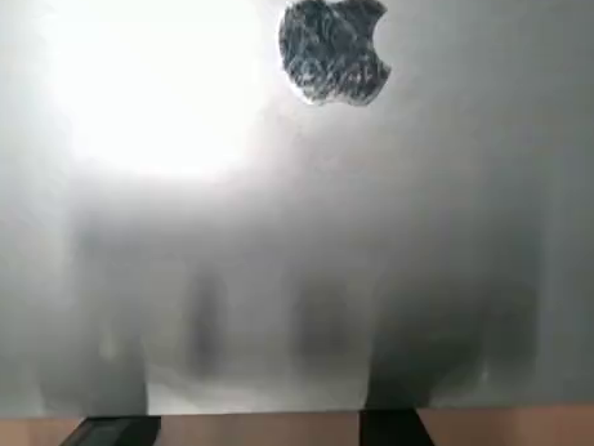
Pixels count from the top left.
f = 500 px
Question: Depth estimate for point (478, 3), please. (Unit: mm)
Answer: 113

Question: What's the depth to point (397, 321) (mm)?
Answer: 125

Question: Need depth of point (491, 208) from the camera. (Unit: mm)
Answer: 120

